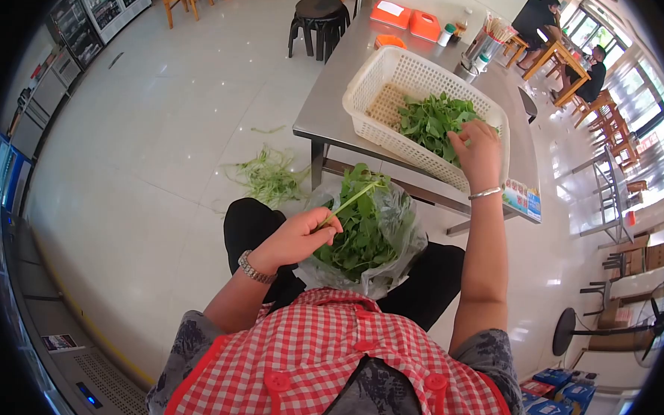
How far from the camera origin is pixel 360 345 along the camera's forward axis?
23.0 centimetres

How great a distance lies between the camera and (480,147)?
30.5 cm

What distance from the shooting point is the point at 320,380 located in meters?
0.171

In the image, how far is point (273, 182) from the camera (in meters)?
1.026

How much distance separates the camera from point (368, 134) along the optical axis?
475 mm

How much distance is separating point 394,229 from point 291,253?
1.225 ft

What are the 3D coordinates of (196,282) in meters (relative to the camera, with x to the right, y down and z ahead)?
(-0.612, 0.333, 0.860)

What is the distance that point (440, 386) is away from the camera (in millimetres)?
161

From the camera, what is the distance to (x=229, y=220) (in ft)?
1.663

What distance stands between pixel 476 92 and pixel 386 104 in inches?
10.11

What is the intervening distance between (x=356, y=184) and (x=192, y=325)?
0.346 m

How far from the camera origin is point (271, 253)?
0.321 m

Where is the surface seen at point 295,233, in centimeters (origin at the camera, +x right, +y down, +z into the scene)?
(-5.3, 3.8, 33.0)

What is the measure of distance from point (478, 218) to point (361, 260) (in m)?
0.361

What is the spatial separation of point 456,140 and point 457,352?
13.49 inches

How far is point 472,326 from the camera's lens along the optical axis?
0.254 metres

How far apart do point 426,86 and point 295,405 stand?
69.0 centimetres

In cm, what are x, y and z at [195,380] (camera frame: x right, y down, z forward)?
(-12.6, 15.6, 13.5)
